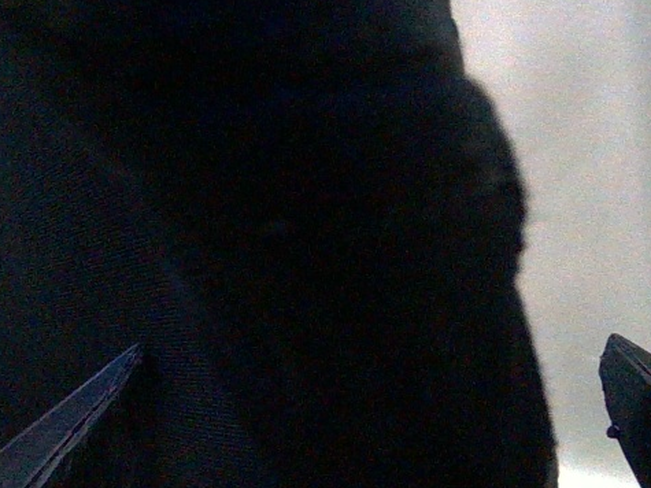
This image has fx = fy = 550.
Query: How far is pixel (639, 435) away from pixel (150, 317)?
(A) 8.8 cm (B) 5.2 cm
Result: A
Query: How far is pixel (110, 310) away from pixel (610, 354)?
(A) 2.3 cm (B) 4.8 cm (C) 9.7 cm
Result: C
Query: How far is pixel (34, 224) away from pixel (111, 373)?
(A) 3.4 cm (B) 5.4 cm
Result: B
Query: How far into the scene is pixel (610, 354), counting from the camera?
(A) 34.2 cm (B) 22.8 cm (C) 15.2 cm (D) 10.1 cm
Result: D
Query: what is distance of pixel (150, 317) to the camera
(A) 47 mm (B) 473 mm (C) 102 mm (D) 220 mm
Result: C
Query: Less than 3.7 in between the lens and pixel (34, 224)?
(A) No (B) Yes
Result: A
